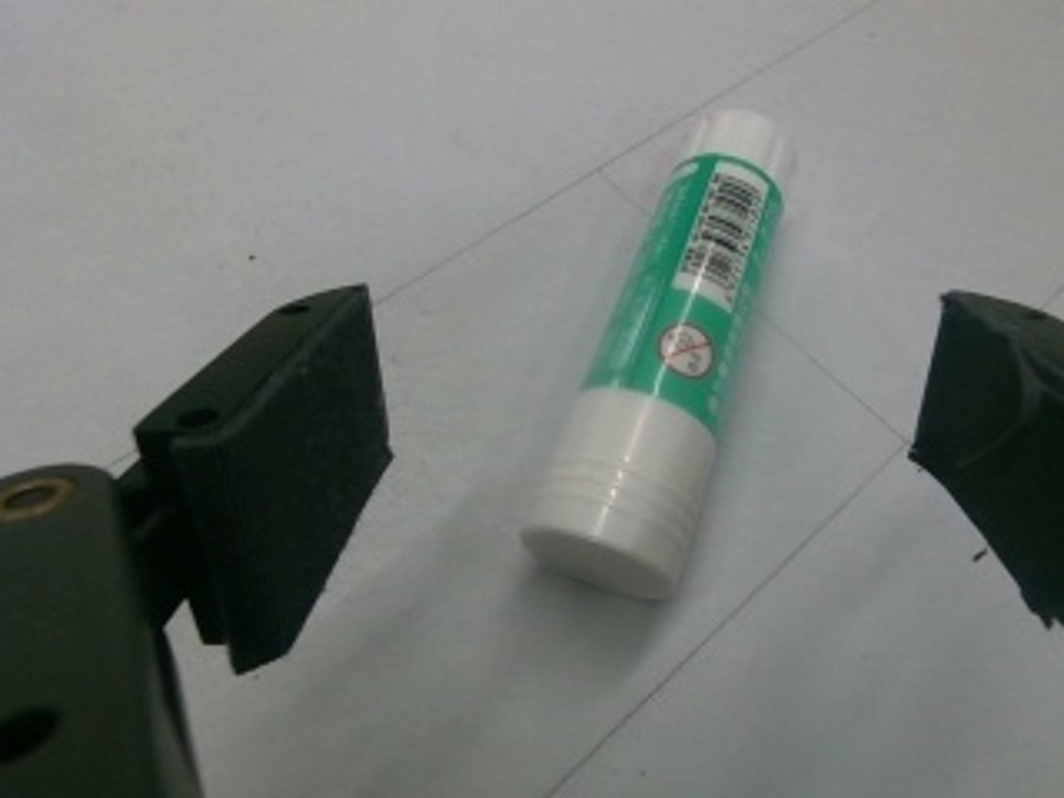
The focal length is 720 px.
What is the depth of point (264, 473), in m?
0.075
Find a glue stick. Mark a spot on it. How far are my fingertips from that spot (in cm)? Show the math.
Where the fingertips would meet: at (637, 368), depth ≈ 10.8 cm
Glue stick: at (613, 523), depth ≈ 10.7 cm
Forward = object depth - fingertip depth = 10.7 - 10.8 = -0.1 cm
Right of the fingertips ≈ -0.4 cm
Down from the fingertips ≈ 2.3 cm
Straight-line distance = √(forward² + right² + down²) = √((-0.1)² + (-0.4)² + 2.3²) = 2.3 cm
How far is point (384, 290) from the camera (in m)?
0.152
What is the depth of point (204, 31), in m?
0.187
